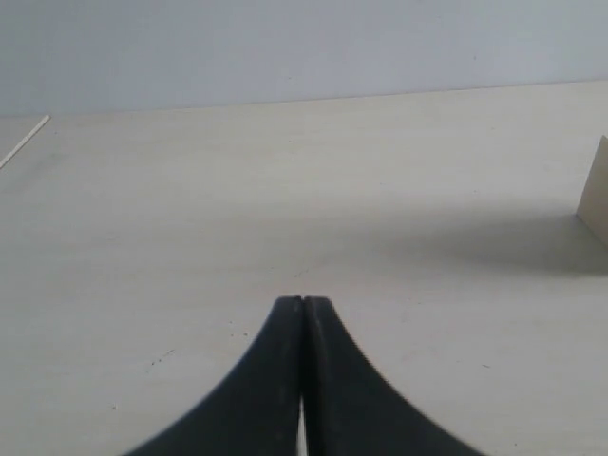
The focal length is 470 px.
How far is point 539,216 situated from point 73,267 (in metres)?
0.409

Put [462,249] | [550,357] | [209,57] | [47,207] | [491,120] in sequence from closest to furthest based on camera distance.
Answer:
[550,357] < [462,249] < [47,207] < [491,120] < [209,57]

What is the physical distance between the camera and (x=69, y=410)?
0.293 m

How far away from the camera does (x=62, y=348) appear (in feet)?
1.094

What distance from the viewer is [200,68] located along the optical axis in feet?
2.078

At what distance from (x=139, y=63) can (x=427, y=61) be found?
0.386 metres

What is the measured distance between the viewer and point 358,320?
1.104 ft

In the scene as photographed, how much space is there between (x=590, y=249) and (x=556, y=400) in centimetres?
15.4

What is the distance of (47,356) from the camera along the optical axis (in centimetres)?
32.8

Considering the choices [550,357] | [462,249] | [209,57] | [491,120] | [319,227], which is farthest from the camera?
[209,57]

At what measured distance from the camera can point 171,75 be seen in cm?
63.8

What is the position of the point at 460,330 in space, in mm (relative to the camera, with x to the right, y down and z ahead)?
(109, 85, 325)

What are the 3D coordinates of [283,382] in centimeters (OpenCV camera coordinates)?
(-0.3, 2.9, 7.8)

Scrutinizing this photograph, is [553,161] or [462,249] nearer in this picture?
[462,249]

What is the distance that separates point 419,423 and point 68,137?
0.643 meters

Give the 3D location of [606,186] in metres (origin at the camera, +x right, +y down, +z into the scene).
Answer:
(0.243, -0.016, 0.378)

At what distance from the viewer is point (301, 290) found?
1.194 ft

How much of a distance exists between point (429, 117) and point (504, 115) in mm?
90

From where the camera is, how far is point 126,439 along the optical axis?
27.6 cm

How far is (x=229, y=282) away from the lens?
14.79 inches

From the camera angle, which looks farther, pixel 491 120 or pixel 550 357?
pixel 491 120

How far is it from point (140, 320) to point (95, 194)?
0.200 meters

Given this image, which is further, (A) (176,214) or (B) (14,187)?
(B) (14,187)
